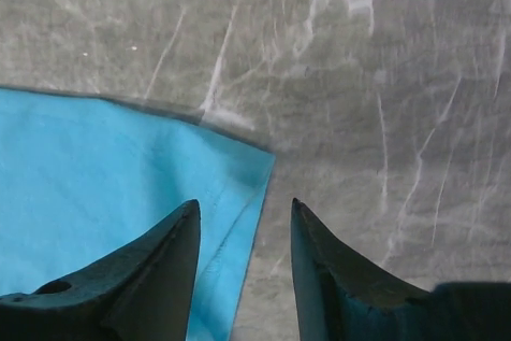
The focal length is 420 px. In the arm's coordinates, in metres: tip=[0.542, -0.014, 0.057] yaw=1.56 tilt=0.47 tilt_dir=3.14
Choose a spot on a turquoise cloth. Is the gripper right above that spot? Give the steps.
Turquoise cloth: pixel (29, 184)
Where the gripper would land: (247, 166)
Gap right in the picture ≈ -0.098 m
Gap up in the picture ≈ -0.009 m
Picture right, in the arm's axes = (cos(yaw), sin(yaw)) = (cos(1.56), sin(1.56)) = (0.011, 1.000)
Picture up, in the arm's axes = (-sin(yaw), cos(yaw)) = (-1.000, 0.011)
Move = gap right × picture right + gap up × picture up = -0.098 × (0.011, 1.000) + (-0.009) × (-1.000, 0.011) = (0.008, -0.098) m
Target = tip + move = (0.542, -0.014) + (0.008, -0.098) = (0.550, -0.112) m
Distance to move = √(0.008² + (-0.098)²) = 0.098 m
Lined up (within 0.02 m)? 0.098 ≥ 0.02, so no
